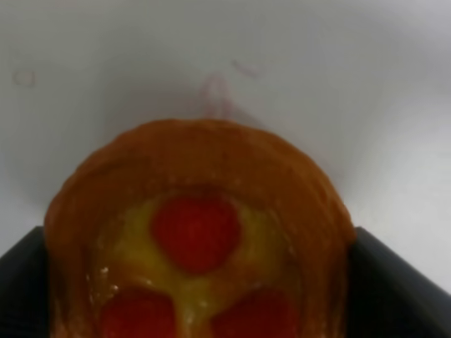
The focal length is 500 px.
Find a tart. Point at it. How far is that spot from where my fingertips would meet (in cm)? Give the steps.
Where the fingertips would meet: at (201, 269), depth: about 12.0 cm
Tart: at (195, 221), depth: about 9.6 cm
Forward = object depth - fingertip depth = 9.6 - 12.0 = -2.4 cm
Right of the fingertips: about -0.2 cm
Down from the fingertips: about -1.5 cm
Straight-line distance = sqrt(forward^2 + right^2 + down^2) = sqrt((-2.4)^2 + (-0.2)^2 + (-1.5)^2) = 2.8 cm
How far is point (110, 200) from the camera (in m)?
0.098
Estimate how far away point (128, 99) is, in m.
0.113
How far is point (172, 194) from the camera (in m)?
0.098
